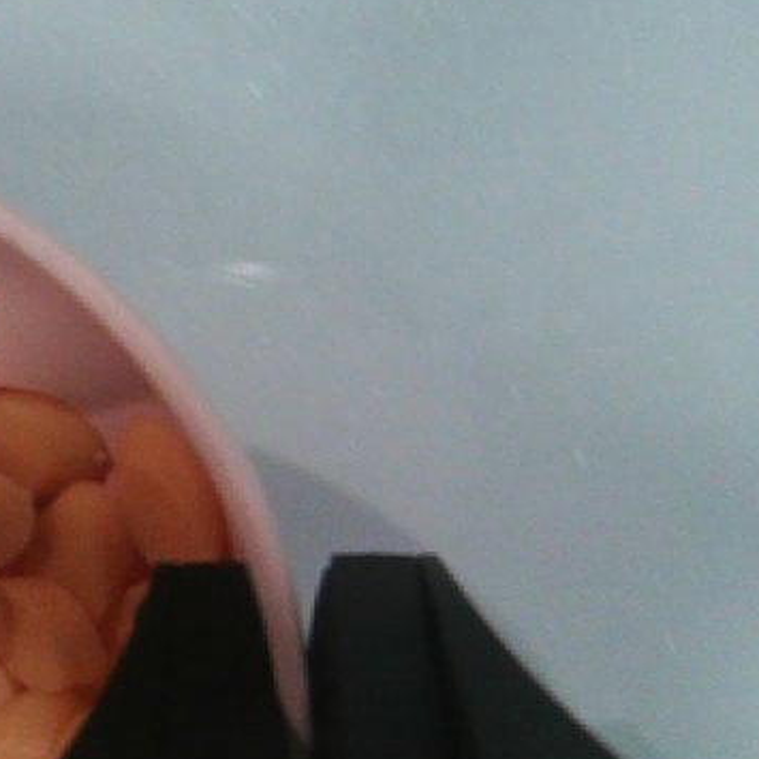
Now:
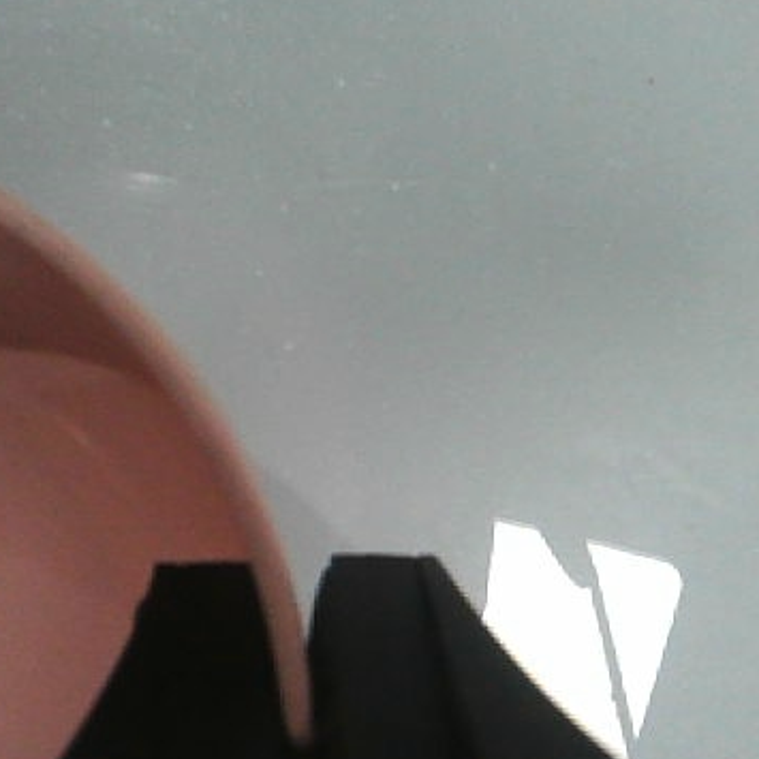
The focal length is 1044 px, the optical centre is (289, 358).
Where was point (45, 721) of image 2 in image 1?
hidden
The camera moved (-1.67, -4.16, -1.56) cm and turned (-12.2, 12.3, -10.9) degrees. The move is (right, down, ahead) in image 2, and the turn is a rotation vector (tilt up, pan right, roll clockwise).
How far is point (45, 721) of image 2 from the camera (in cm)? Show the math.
Same point in image 1: hidden, so can't triangulate
Depth by eye ≈ 16.0 cm
